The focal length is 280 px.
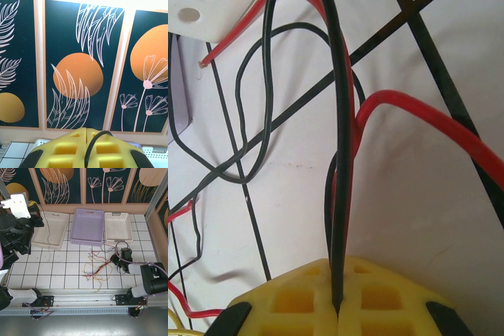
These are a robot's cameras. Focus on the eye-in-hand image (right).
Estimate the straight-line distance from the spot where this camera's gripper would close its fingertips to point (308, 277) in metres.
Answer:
0.02

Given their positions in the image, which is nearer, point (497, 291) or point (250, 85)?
point (497, 291)

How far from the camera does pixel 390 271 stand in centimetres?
7.7

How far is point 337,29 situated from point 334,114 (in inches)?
1.50

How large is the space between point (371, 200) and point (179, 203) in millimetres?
152

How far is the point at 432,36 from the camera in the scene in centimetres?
7.5

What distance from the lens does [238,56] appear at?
0.14 meters

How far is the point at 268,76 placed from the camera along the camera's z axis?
0.12m

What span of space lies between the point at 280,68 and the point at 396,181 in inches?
2.73

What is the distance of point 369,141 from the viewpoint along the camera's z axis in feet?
0.29

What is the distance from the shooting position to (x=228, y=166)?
14.3cm

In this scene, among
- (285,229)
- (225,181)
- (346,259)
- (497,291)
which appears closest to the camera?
(497,291)

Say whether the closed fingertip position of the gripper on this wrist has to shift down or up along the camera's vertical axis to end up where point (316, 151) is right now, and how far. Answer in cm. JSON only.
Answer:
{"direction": "up", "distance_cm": 4.2}

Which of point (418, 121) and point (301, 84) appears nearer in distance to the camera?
point (418, 121)

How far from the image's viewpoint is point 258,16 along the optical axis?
0.12 m

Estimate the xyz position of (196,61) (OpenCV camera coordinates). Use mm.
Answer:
(-82, -63, 162)

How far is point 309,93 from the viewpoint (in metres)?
0.10

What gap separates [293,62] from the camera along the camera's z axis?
0.361 feet

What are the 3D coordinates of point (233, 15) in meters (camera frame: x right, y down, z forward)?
(-0.047, -0.071, 0.126)

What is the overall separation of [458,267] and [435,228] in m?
0.01

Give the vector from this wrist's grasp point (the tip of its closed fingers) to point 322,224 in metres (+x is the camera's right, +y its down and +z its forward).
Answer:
(-0.006, -0.015, 0.010)

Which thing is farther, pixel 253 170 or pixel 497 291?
pixel 253 170

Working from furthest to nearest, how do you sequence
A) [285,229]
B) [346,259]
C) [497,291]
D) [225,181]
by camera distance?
[225,181] > [285,229] > [346,259] > [497,291]

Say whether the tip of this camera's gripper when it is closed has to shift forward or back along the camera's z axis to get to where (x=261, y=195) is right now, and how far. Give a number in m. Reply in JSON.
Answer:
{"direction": "forward", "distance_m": 0.033}

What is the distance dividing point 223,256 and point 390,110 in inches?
4.76

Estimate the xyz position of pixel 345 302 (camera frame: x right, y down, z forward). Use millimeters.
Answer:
(2, 31, 63)

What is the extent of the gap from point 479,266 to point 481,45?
2.15 inches
